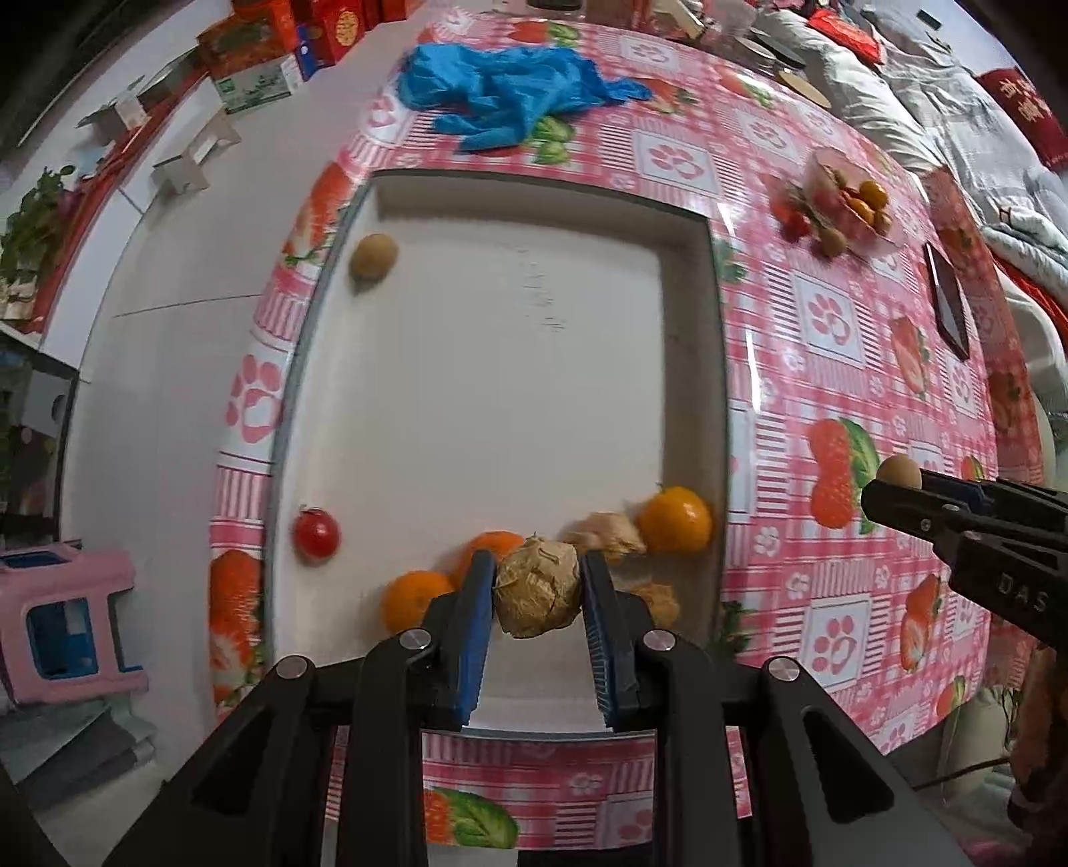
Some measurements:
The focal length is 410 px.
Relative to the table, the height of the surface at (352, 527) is 0 mm.
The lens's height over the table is 206 mm.
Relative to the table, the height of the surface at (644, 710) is 140 mm.
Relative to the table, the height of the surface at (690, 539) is 31 mm.
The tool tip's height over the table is 73 mm.
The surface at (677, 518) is 31 mm above the table.
